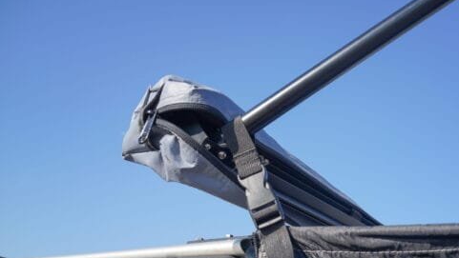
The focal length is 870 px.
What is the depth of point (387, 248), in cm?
103.3
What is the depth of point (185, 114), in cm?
119.6
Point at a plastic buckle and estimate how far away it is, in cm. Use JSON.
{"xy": [261, 200], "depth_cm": 106.7}
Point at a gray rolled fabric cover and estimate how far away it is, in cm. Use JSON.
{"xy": [187, 155], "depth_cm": 117.1}
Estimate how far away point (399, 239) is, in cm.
102.8
